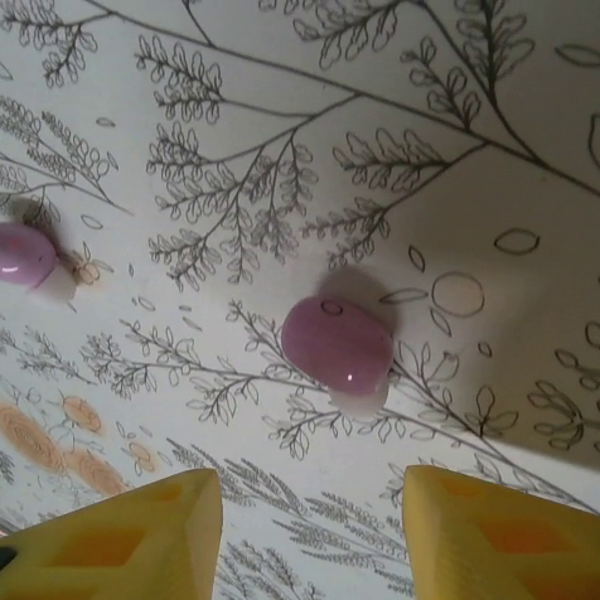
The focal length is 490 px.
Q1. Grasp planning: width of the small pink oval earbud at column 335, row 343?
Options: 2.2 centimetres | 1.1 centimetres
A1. 2.2 centimetres

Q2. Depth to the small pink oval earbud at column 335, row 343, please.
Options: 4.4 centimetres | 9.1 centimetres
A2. 9.1 centimetres

